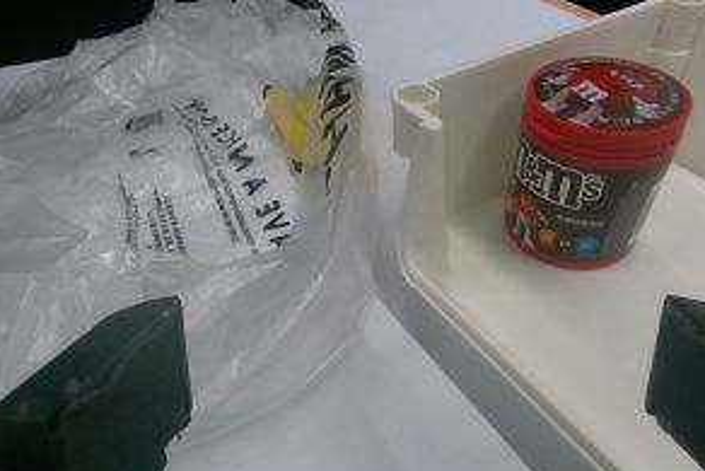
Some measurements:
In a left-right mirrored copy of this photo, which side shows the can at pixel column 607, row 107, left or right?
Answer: left
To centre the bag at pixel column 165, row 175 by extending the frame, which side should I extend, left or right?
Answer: left
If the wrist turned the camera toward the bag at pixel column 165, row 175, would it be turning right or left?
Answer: left
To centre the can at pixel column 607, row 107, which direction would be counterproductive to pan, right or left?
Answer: left
